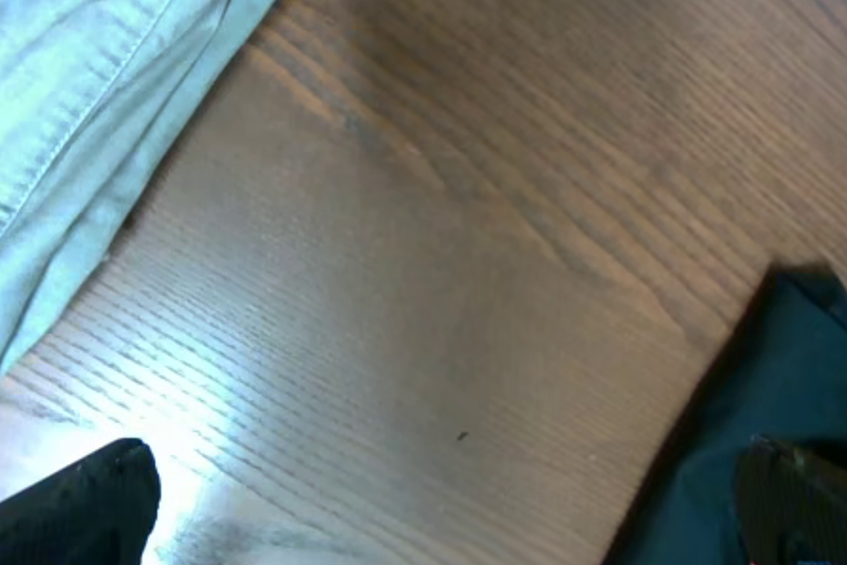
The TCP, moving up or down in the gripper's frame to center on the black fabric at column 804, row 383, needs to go 15.4 cm down.
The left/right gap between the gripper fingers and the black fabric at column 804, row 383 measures 20.7 cm to the right.
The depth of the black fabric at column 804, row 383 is 35.6 cm.
